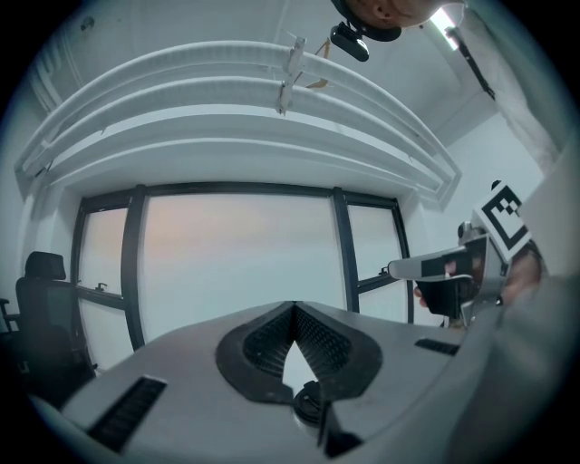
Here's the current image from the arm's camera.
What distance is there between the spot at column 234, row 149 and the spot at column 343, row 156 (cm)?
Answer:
Close to 74.2 centimeters.
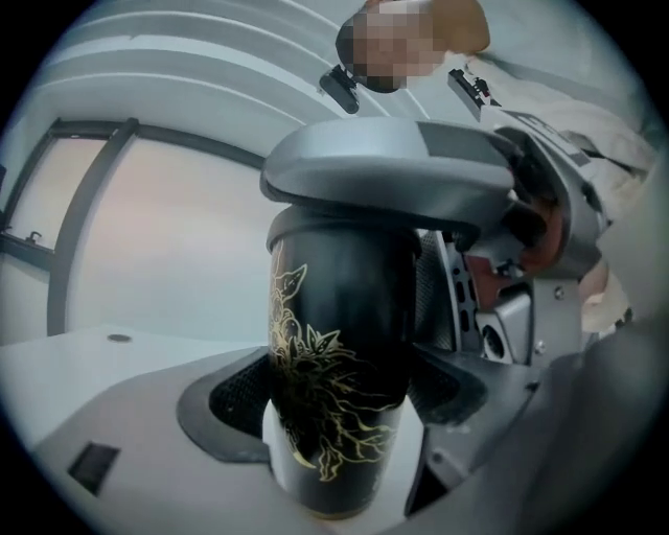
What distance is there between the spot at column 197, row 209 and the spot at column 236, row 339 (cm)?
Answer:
Close to 66.5 centimeters.
